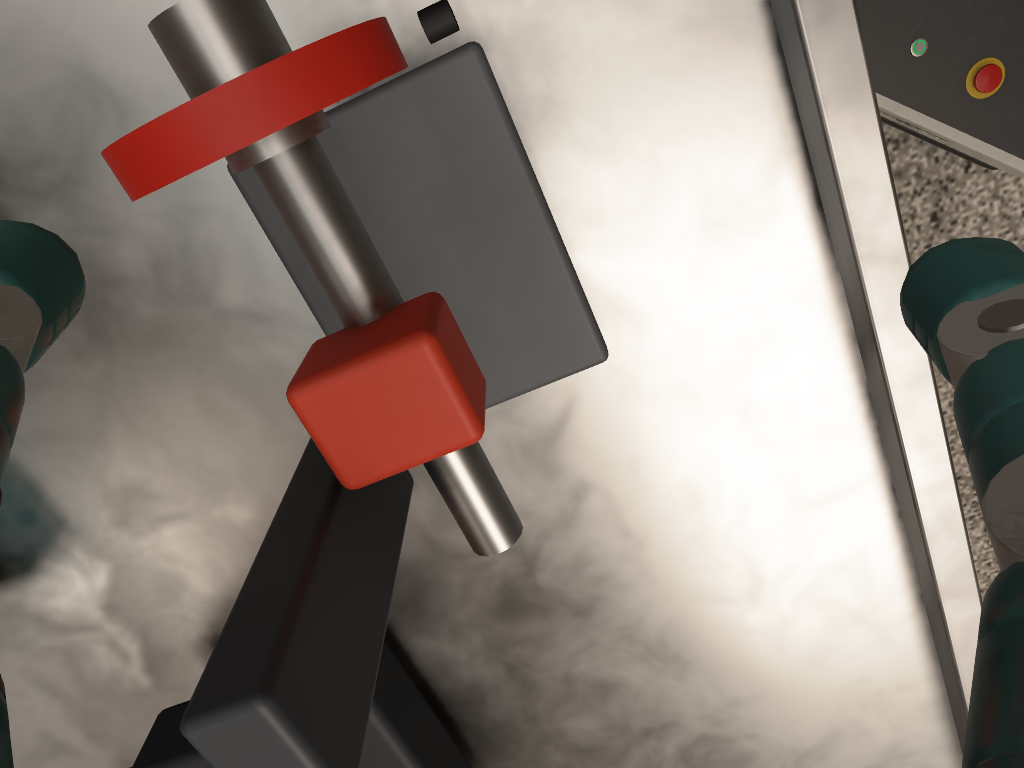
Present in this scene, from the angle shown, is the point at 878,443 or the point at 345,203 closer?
the point at 345,203

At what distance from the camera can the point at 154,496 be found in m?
0.491

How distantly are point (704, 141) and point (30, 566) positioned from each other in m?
0.515

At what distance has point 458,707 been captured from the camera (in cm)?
57.9

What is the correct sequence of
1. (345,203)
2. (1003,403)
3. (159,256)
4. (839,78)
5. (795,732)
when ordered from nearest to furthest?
(1003,403), (345,203), (839,78), (159,256), (795,732)

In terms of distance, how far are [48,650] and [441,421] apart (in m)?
0.473

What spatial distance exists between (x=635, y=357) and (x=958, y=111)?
777 millimetres

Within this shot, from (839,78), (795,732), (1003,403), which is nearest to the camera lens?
(1003,403)

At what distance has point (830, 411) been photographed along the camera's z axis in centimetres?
46.9

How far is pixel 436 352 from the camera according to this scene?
238 mm

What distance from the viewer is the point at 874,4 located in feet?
2.948

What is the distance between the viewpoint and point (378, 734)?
18.19 inches

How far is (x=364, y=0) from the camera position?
0.366 metres

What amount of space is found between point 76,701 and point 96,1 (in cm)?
49.3

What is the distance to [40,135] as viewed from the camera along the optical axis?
15.42 inches

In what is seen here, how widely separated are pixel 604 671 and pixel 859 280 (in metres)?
0.338

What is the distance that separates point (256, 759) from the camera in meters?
0.200

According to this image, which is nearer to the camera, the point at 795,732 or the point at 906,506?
the point at 906,506

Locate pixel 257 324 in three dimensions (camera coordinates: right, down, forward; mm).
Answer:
(-149, -35, 439)

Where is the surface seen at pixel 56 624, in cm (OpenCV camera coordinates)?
(-32.7, 17.2, 53.7)

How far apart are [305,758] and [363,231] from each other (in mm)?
166

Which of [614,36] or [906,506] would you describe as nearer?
[614,36]

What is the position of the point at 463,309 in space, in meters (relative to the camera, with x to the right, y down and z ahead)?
(-0.026, -0.040, 0.405)
